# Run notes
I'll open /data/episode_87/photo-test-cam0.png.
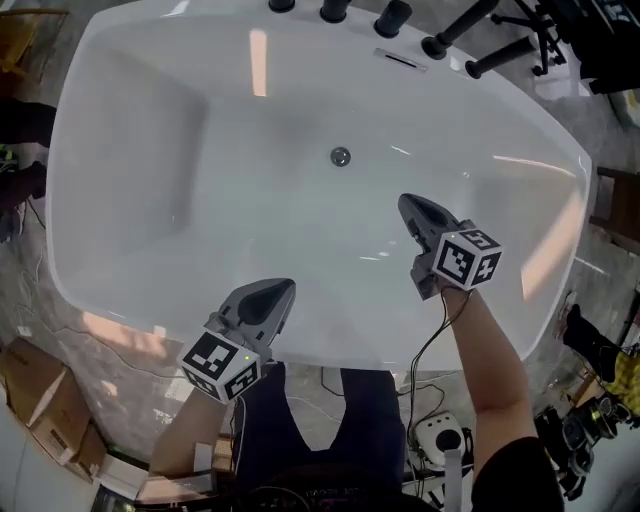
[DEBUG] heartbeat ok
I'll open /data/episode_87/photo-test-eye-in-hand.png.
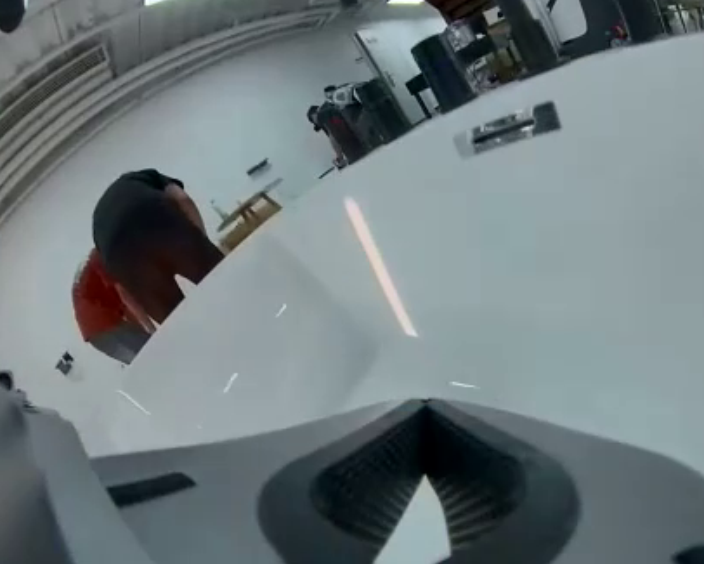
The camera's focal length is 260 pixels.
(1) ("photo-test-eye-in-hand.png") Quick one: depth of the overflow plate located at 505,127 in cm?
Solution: about 17.1 centimeters
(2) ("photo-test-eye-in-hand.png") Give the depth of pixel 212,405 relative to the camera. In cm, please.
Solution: about 63.1 centimeters
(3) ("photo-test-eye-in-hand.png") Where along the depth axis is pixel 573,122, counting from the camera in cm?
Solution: about 12.7 centimeters
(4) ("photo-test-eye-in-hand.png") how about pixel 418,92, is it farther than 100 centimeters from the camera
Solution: yes
